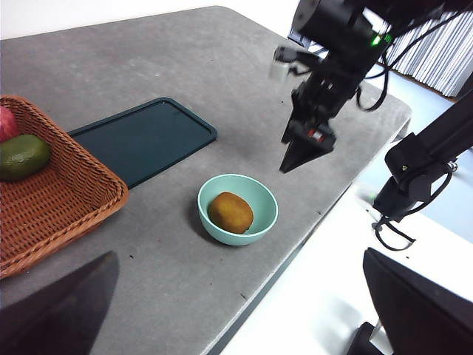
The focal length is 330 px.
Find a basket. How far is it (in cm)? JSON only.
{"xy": [55, 206], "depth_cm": 46.8}
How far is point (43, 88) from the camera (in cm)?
66.1
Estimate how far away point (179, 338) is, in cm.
39.1
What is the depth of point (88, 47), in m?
0.81
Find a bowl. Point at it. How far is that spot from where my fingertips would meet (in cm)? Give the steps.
Where the fingertips would meet: pixel (244, 258), depth ≈ 12.3 cm
Bowl: pixel (260, 199), depth ≈ 53.4 cm
Ahead = object depth - fingertip depth = 53.4 - 12.3 = 41.1 cm
Right of the fingertips ≈ 2.8 cm
Down from the fingertips ≈ 0.4 cm
Straight-line distance = sqrt(ahead^2 + right^2 + down^2) = sqrt(41.1^2 + 2.8^2 + 0.4^2) = 41.2 cm
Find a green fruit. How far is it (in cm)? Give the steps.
Position in the image: (25, 153)
Edges: (25, 134), (25, 177)
Size in the image = 177 - 134 = 43 px
Actual size ≈ 6.0 cm
Depth = focal length * actual size / size in the image = 330 * 6.0 / 43 = 46.0 cm
